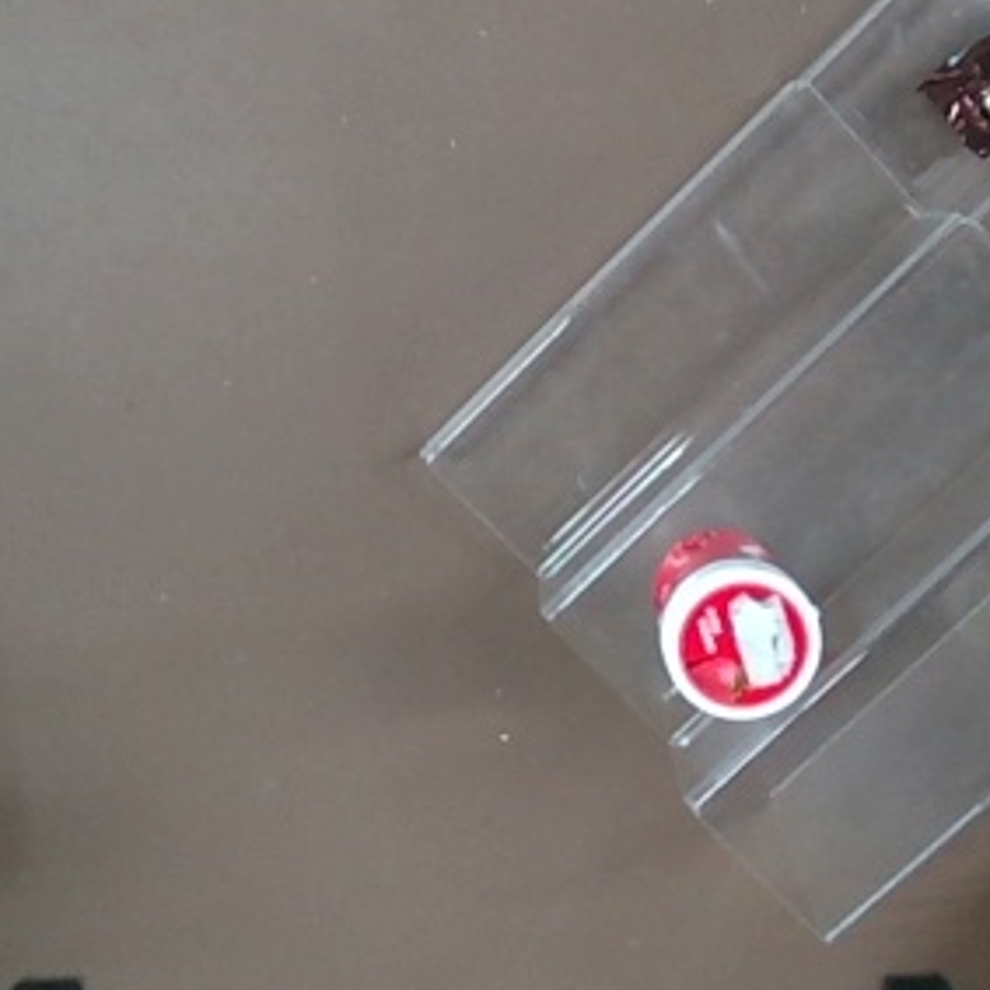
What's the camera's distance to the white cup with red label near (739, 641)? The depth is 42 cm.
